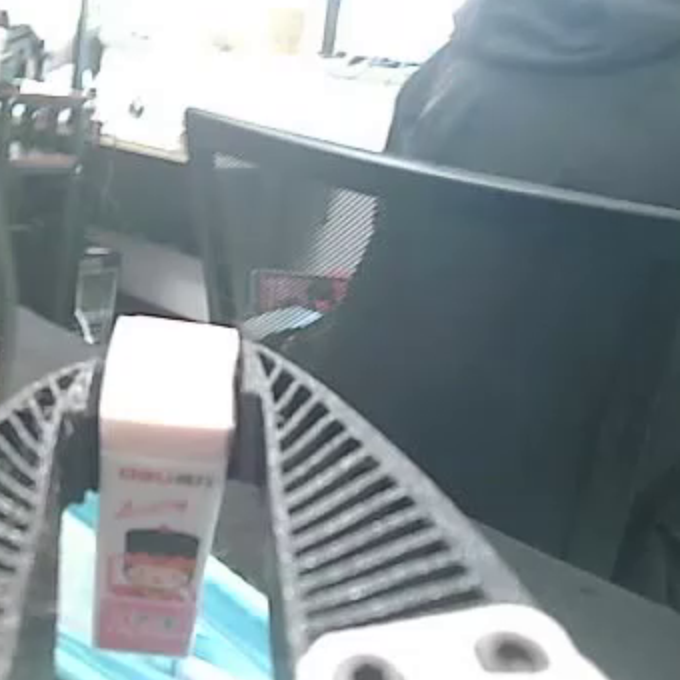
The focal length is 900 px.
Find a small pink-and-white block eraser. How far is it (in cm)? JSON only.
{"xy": [163, 523], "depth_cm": 13.2}
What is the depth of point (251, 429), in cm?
12.0
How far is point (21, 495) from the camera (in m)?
0.10
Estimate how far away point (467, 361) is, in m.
0.73
